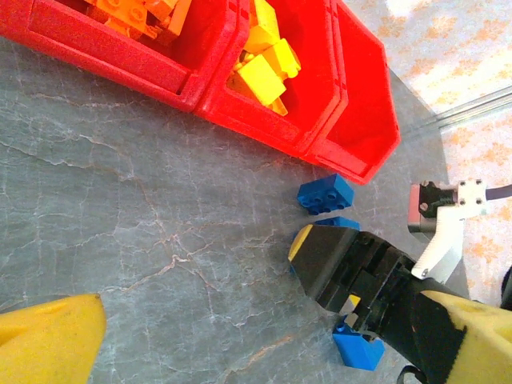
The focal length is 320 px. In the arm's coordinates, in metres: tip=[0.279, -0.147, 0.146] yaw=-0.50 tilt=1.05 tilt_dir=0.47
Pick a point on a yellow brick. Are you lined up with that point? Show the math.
Yellow brick: pixel (282, 58)
Where the gripper would land if lowered straight down: (100, 308)
Error right in the image ≈ 0.107 m
Error up in the image ≈ 0.215 m
Image right, in the arm's axes = (cos(yaw), sin(yaw)) = (cos(-0.50), sin(-0.50)) = (0.878, -0.479)
Image up, in the arm's axes = (-sin(yaw), cos(yaw)) = (0.479, 0.878)
Move = error right × image right + error up × image up = 0.107 × (0.878, -0.479) + 0.215 × (0.479, 0.878) = (0.197, 0.138) m
New position = tip + move = (0.279, -0.147) + (0.197, 0.138) = (0.476, -0.009) m
Distance to move = √(0.197² + 0.138²) = 0.241 m
Lined up (within 0.02 m)? 0.241 ≥ 0.02, so no
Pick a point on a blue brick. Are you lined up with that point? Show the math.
Blue brick: pixel (330, 194)
Where the gripper would land if lowered straight down: (100, 308)
Error right in the image ≈ 0.181 m
Error up in the image ≈ 0.104 m
Image right, in the arm's axes = (cos(yaw), sin(yaw)) = (cos(-0.50), sin(-0.50)) = (0.878, -0.479)
Image up, in the arm's axes = (-sin(yaw), cos(yaw)) = (0.479, 0.878)
Move = error right × image right + error up × image up = 0.181 × (0.878, -0.479) + 0.104 × (0.479, 0.878) = (0.209, 0.005) m
New position = tip + move = (0.279, -0.147) + (0.209, 0.005) = (0.488, -0.142) m
Distance to move = √(0.209² + 0.005²) = 0.209 m
Lined up (within 0.02 m)? 0.209 ≥ 0.02, so no
